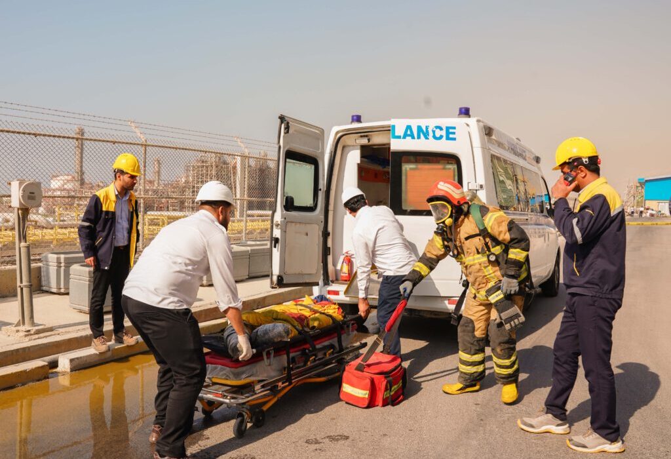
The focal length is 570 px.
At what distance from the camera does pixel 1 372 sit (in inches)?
194

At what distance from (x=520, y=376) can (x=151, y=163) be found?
701 cm

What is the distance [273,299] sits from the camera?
9008 millimetres

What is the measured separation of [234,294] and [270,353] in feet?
2.98

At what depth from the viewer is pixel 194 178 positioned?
35.3 feet

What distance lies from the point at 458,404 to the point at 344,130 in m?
3.49

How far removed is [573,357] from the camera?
3.99 meters

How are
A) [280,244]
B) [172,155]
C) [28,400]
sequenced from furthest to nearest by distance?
1. [172,155]
2. [280,244]
3. [28,400]

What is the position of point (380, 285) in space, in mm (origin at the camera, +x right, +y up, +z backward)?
(445, -555, -5656)

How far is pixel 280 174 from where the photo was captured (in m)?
6.34

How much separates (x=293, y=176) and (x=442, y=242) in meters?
2.33

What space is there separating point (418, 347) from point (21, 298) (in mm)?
4311

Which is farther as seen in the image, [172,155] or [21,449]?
[172,155]

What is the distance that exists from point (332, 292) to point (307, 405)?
7.27 ft

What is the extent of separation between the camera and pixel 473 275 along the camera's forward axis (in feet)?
15.9

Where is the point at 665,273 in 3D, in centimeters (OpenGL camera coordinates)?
(802, -106, -1387)

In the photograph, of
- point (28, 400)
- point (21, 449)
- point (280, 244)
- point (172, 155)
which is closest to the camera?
point (21, 449)

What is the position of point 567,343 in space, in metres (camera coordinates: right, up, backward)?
(1.61, -0.79, -3.96)

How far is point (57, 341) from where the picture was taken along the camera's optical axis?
5766 mm

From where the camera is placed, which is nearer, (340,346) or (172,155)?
(340,346)

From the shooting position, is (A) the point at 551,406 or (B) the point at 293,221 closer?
(A) the point at 551,406

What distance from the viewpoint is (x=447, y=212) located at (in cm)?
483

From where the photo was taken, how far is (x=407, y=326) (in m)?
7.70
